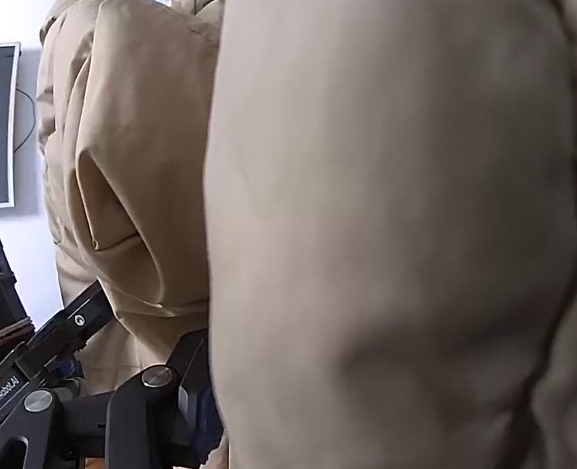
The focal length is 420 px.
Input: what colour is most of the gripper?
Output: mostly black
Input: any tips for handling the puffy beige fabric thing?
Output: grip a good fold of the fabric gently and lift slowly so it doesn't snag or slip.
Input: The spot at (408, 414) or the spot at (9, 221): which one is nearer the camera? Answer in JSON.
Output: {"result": "spot at (408, 414)"}
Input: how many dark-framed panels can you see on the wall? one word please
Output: one
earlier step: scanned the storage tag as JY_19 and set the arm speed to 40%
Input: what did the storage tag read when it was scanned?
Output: it read JY_19
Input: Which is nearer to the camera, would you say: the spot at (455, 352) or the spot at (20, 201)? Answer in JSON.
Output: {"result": "spot at (455, 352)"}
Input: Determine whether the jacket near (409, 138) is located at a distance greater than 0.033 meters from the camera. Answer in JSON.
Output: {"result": true}
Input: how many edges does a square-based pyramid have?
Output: eight edges
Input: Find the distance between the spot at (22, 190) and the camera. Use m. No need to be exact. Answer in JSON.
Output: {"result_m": 1.55}
